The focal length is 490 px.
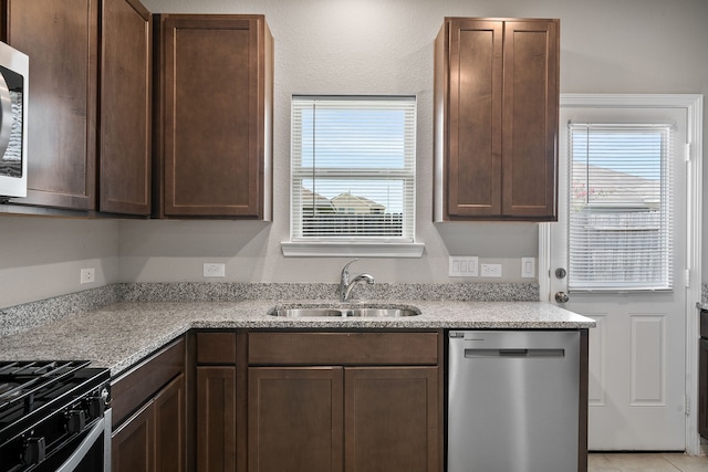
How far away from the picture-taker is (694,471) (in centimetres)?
283

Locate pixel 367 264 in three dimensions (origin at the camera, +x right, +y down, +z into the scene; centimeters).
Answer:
(9, 18, 303)

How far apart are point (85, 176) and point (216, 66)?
1020 mm

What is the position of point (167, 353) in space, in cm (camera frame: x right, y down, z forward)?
(-77, 48, 203)

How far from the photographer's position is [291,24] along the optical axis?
3.01 m

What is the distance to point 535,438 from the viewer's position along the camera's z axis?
91.4 inches

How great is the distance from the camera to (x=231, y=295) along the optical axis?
2984 mm

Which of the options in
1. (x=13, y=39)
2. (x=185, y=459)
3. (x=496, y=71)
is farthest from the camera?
(x=496, y=71)

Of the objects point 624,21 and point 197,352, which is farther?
point 624,21

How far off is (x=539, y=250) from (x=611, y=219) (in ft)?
1.62

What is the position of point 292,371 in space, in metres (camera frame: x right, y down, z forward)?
(-0.29, 0.64, 2.33)

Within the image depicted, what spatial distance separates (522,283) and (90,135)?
2.44 meters

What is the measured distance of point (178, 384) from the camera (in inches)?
84.7

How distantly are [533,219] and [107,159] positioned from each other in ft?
6.94

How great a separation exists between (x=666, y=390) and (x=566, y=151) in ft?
5.30

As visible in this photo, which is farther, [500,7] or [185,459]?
[500,7]

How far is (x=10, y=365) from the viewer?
1465mm

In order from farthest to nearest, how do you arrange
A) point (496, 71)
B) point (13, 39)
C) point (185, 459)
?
point (496, 71)
point (185, 459)
point (13, 39)

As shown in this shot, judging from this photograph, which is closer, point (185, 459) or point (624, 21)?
point (185, 459)

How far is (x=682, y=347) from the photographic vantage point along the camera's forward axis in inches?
121

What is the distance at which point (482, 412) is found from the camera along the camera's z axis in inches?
91.5

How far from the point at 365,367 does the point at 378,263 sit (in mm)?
839

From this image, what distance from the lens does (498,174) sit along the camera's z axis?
2641 millimetres
